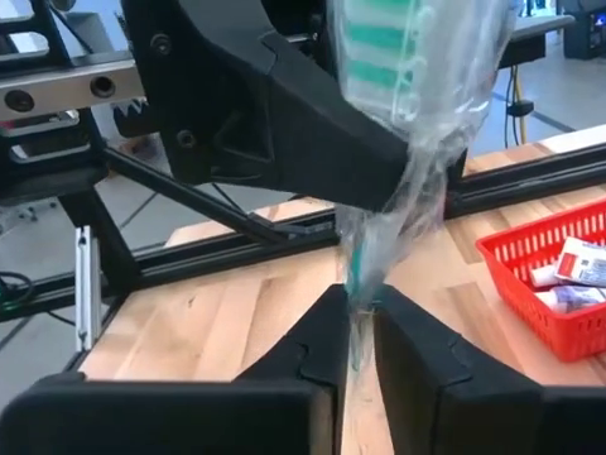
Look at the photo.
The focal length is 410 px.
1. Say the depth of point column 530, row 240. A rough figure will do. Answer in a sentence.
The distance from the camera to point column 530, row 240 comes out to 35 cm.
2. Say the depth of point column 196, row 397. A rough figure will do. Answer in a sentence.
The distance from the camera to point column 196, row 397 comes out to 3 cm.
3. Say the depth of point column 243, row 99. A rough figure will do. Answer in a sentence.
The distance from the camera to point column 243, row 99 comes out to 11 cm.
